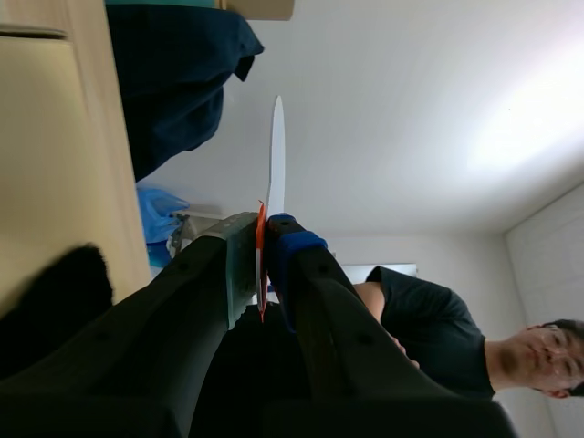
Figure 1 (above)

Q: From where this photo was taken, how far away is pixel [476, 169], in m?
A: About 1.72 m
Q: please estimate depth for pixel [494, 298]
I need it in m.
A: About 2.41 m
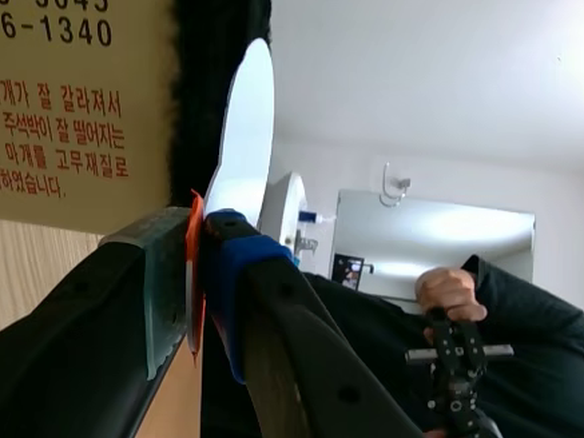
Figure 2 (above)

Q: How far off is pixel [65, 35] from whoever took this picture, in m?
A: About 0.12 m
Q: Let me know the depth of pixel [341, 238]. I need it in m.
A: About 2.56 m
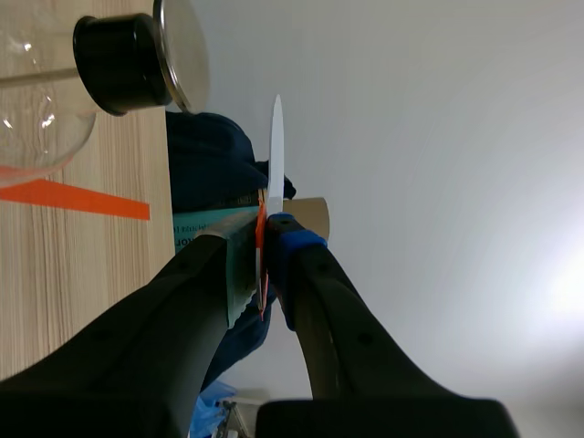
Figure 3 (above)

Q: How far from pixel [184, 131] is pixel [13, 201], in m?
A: About 0.36 m
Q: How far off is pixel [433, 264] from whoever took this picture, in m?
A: About 1.27 m
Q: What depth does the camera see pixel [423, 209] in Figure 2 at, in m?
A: About 2.52 m
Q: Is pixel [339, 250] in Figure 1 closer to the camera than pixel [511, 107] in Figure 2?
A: Nope
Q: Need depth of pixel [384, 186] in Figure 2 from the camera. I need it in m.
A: About 2.50 m
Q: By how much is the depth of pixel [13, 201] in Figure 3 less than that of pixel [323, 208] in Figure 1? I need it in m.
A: 1.87 m
